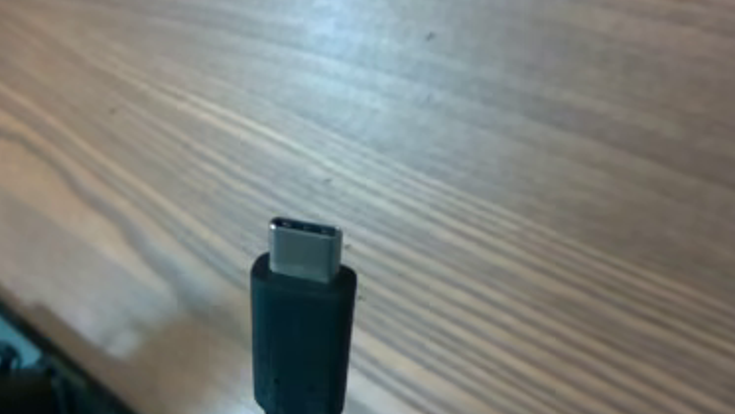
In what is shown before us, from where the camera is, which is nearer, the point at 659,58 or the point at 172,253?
the point at 659,58

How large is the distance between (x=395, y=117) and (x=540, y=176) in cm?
9.0

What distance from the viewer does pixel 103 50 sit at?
1.608 feet

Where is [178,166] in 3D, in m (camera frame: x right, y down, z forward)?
(-0.134, -0.028, 0.440)

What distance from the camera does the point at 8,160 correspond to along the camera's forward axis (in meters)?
0.523

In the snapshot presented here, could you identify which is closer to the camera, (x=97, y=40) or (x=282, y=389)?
(x=282, y=389)

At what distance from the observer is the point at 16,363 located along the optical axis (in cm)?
44.7

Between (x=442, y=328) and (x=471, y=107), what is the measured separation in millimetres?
121

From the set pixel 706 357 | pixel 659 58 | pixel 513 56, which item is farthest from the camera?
pixel 513 56

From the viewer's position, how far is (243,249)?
16.03 inches

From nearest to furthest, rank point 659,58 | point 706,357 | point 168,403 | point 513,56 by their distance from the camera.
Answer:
point 706,357
point 659,58
point 513,56
point 168,403

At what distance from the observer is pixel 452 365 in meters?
0.342

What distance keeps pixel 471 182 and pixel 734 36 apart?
0.135 metres

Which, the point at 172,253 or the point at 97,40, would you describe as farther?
the point at 97,40

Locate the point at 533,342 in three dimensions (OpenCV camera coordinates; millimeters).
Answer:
(81, 67, 327)

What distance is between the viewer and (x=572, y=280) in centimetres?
32.4

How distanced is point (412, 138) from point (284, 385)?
11.52 inches

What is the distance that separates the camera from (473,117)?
356 mm

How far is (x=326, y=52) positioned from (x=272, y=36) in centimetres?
4.4

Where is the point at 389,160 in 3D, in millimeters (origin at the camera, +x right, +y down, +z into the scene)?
(12, -27, 373)

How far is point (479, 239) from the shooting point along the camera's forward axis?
0.346 m

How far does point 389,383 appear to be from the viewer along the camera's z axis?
354 mm

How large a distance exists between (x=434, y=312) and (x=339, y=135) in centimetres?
12.0
